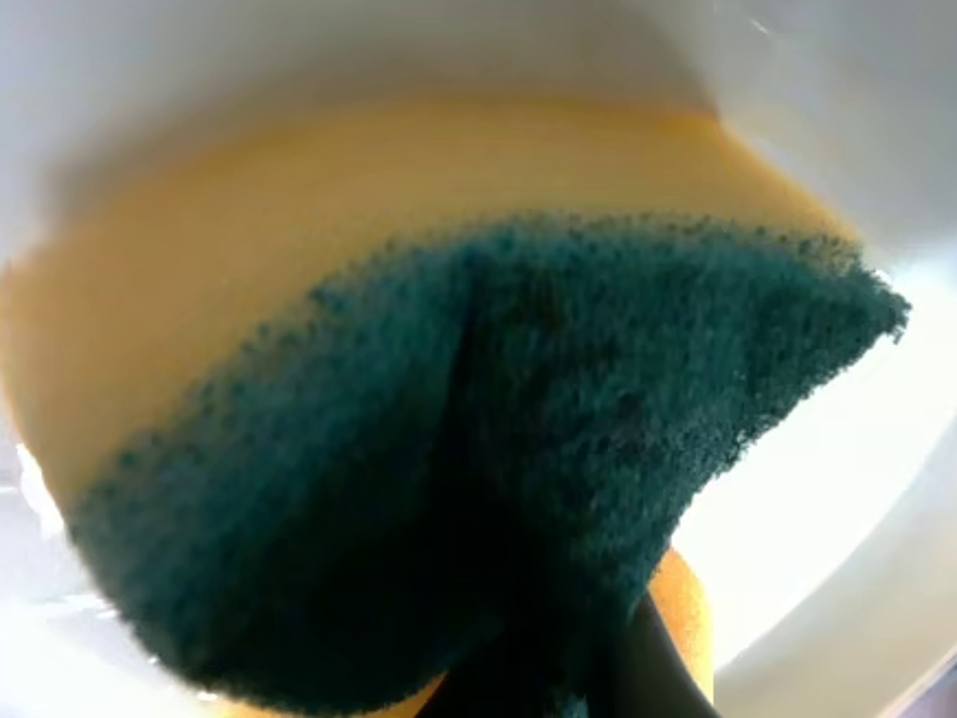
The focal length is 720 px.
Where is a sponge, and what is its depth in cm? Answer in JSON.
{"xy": [420, 260], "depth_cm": 6.5}
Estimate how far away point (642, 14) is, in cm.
7.4
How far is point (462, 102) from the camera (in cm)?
7.1
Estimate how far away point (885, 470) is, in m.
0.140
